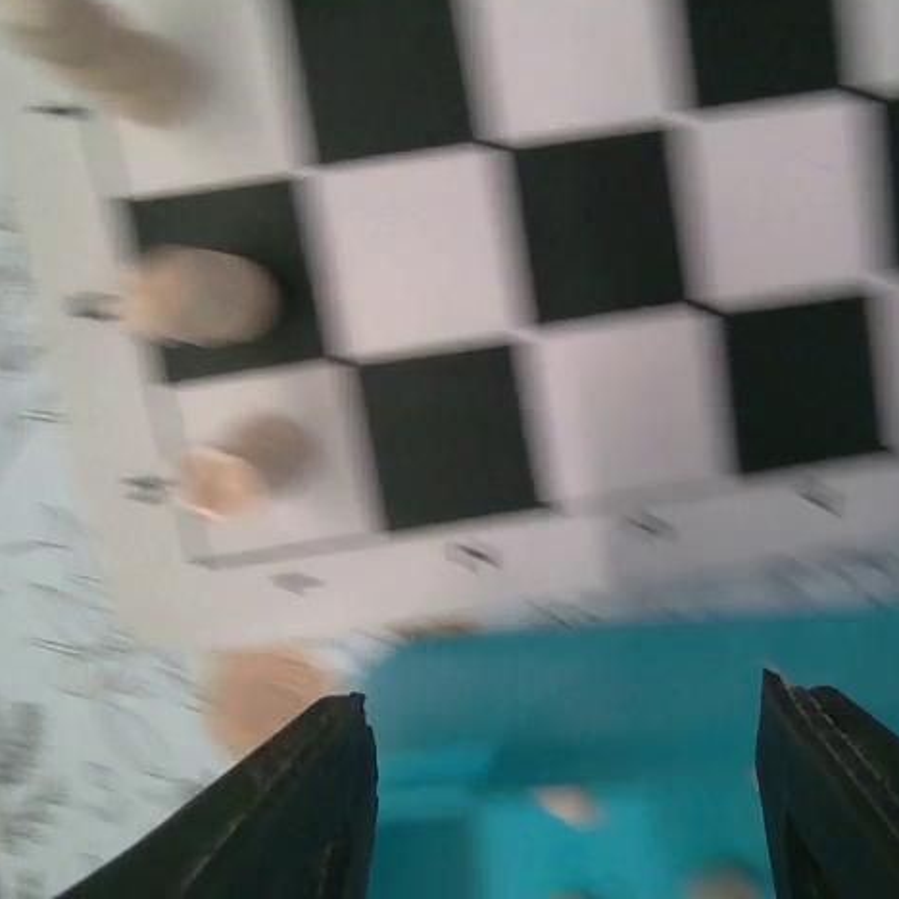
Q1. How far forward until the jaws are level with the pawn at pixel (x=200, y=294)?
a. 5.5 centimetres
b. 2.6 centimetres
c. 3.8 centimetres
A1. a.

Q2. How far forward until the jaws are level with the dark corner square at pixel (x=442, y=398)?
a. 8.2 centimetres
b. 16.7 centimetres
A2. a.

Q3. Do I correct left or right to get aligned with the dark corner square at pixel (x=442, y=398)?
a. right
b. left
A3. b.

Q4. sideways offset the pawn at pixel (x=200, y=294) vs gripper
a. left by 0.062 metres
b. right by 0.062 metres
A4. a.

